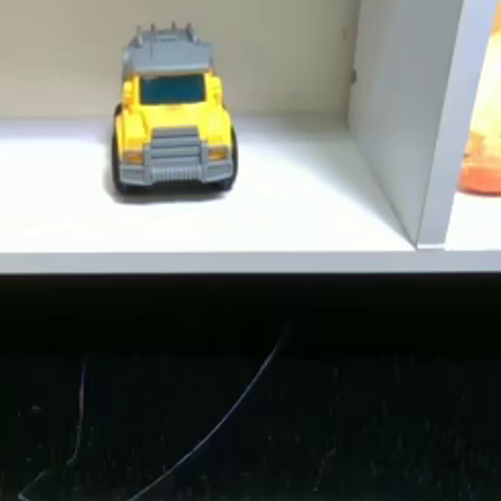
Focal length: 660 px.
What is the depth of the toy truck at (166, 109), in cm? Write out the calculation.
Real size ≈ 5.3 cm
Opposite edges: (116, 111), (222, 107)
Apparent size = √((222 − 116)² + (111 − 107)²) = 106 px
Distance = focal length × real size / apparent size = 660 × 5.3 / 106 = 33.0 cm
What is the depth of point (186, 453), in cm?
32.8
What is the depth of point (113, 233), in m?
0.306
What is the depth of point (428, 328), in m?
0.413
